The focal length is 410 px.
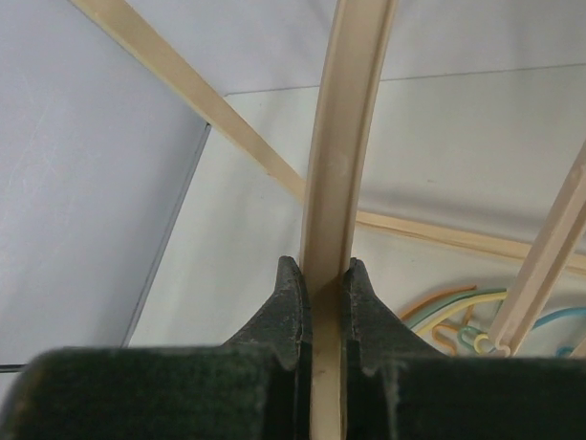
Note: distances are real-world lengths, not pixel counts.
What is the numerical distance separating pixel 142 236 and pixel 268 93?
359 mm

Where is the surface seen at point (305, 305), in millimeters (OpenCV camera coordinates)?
(3, 21, 100)

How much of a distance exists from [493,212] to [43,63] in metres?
0.670

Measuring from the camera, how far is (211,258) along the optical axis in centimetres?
69.5

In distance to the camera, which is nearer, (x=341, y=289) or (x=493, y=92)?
(x=341, y=289)

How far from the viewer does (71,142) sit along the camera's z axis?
0.685 metres

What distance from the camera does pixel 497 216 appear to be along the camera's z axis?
0.480 metres

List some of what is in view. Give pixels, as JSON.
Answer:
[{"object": "held wooden hanger", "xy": [343, 151]}]

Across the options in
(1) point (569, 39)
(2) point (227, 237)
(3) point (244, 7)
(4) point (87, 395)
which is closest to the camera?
(4) point (87, 395)

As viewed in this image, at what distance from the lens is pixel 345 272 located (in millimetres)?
120

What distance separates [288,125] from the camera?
0.717 meters

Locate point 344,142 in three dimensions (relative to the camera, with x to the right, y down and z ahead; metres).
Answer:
(0.014, -0.020, 0.107)

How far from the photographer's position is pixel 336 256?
0.381 ft

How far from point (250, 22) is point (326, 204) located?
58.5cm

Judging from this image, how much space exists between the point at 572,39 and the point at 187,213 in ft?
2.106

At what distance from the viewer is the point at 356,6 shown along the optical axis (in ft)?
0.325

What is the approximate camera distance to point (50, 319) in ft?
2.256

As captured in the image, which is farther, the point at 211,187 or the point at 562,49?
the point at 211,187
